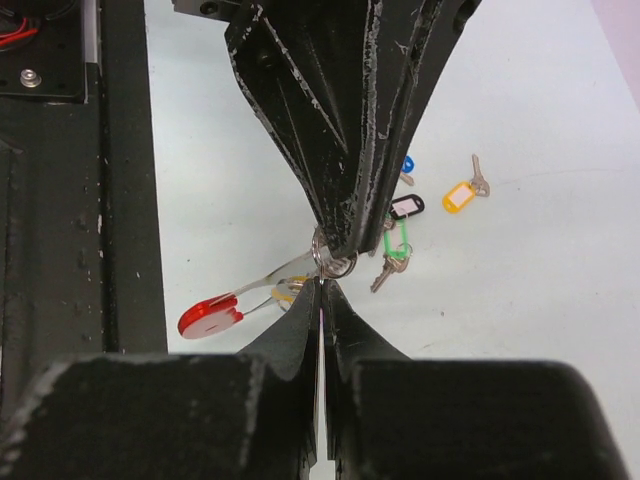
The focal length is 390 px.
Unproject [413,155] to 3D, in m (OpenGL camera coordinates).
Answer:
(0.097, 0.095, -0.426)

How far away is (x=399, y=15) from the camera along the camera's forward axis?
101 mm

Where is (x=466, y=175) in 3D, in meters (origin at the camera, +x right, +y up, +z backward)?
(0.161, 0.076, -0.443)

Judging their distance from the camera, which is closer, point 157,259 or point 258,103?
point 258,103

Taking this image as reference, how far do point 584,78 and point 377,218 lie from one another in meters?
0.624

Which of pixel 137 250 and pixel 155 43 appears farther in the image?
pixel 155 43

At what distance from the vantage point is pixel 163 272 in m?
0.309

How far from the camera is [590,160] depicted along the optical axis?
1.713 ft

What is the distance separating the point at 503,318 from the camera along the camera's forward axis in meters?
0.400

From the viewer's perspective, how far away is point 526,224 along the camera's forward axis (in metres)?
0.450

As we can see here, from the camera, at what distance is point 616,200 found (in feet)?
1.688

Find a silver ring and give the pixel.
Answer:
(333,263)

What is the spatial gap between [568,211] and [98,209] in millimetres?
510

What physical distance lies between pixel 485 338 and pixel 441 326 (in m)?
0.051

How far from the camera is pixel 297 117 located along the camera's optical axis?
136mm

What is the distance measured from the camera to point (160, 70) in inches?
14.25

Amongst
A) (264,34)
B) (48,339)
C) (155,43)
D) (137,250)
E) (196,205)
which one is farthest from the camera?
(155,43)

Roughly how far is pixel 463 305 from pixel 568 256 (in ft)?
0.555
